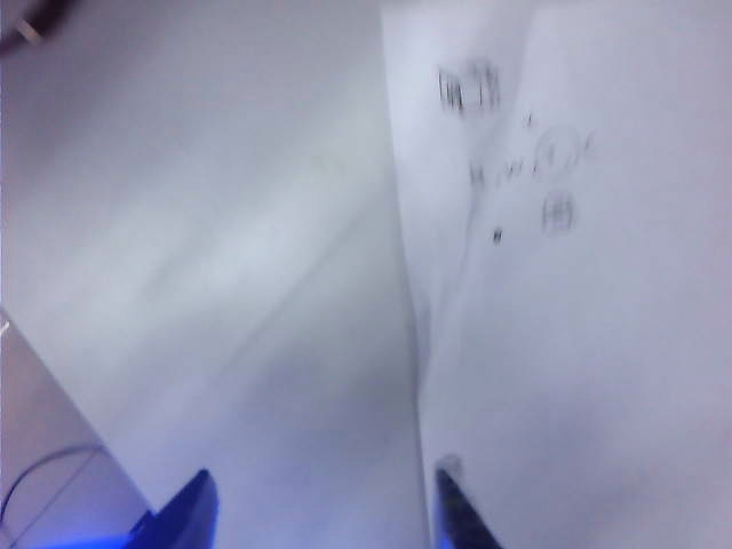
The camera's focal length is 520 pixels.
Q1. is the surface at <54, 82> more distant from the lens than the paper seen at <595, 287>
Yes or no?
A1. Yes

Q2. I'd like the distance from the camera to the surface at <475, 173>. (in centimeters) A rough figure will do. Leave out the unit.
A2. 20

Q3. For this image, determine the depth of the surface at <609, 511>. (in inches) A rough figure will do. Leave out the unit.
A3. 7

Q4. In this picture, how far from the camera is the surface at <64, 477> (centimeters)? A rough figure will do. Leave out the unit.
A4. 22

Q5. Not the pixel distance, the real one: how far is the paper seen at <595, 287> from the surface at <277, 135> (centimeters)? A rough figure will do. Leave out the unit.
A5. 14

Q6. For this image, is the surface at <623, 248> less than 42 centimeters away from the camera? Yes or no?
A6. Yes

